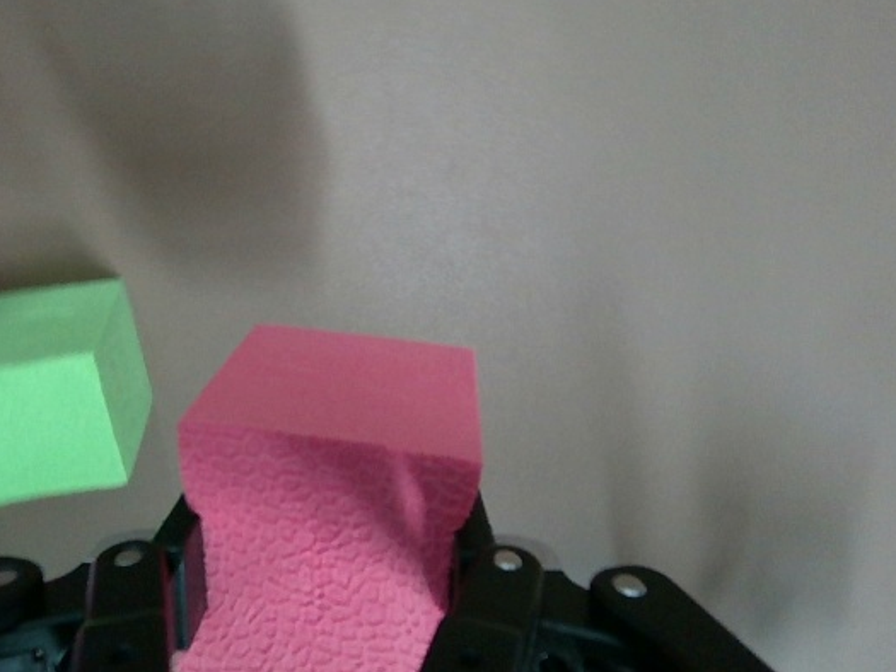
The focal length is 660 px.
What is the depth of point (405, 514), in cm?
12.3
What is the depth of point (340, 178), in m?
0.28
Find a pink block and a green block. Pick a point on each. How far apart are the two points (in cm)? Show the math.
Pink block: pixel (331, 444), depth ≈ 12.2 cm
Green block: pixel (36, 391), depth ≈ 23.2 cm
Difference across the image ≈ 11.2 cm
Depth difference = 23.2 - 12.2 = 11.0 cm
Distance = sqrt(difference across the image^2 + depth difference^2) = sqrt(11.2^2 + 11.0^2) = 15.7 cm
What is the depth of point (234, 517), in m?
0.13
